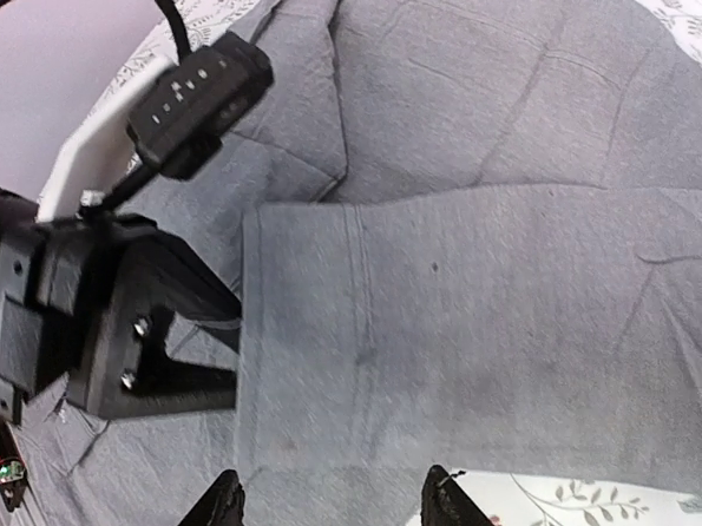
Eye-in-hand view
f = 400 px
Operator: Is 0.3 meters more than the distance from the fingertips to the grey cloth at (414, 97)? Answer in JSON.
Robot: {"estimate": true}
